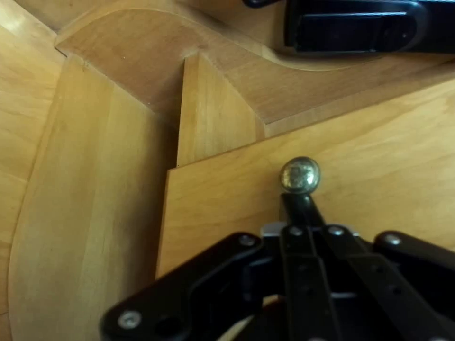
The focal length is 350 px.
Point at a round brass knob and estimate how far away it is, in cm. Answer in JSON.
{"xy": [299, 175], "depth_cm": 18.0}
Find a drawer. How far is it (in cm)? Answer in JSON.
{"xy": [233, 199], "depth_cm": 20.5}
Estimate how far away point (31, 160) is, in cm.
27.8
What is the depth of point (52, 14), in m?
0.31
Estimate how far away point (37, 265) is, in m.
0.26
